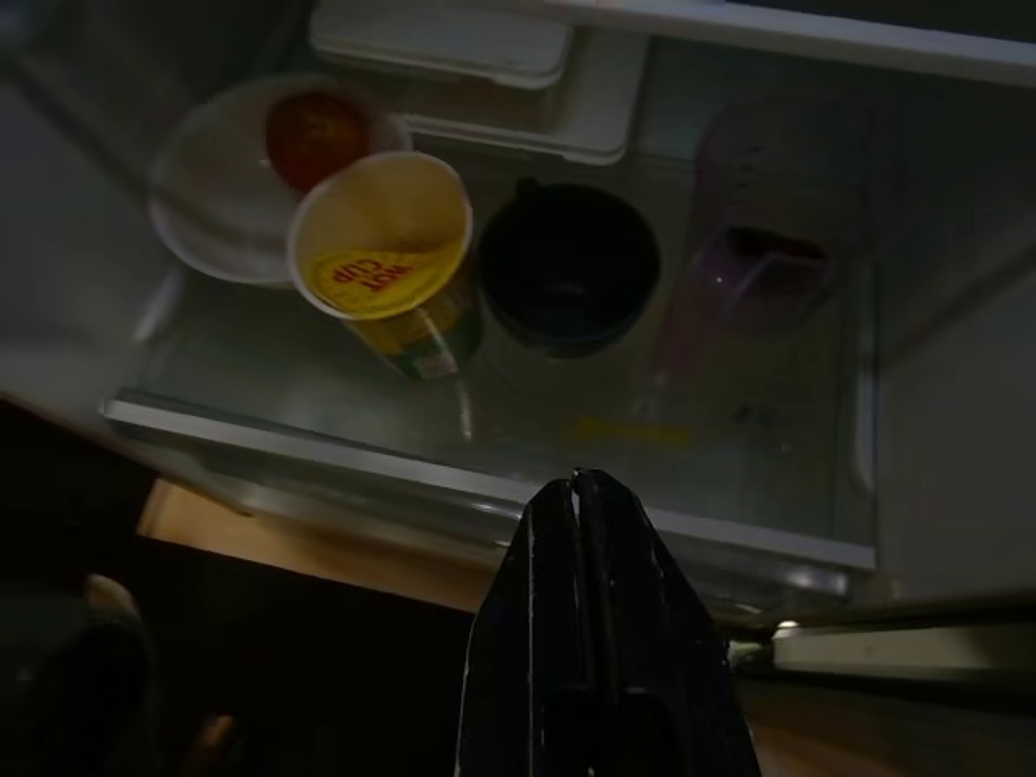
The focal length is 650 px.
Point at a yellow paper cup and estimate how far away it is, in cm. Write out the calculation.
Position in the image: (390, 267)
Edges: (291, 274), (464, 260)
Apparent span = sqrt((464 - 291)^2 + (274 - 260)^2) = 174 px
Real span: about 8.0 cm
Distance = focal length * real span / apparent span = 650 * 8.0 / 174 = 29.9 cm
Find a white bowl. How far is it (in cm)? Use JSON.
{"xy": [219, 203], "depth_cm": 38.1}
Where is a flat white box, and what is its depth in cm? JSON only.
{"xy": [486, 67], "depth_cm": 35.5}
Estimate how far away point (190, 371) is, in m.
0.394
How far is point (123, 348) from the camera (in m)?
0.383
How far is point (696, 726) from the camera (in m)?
0.063
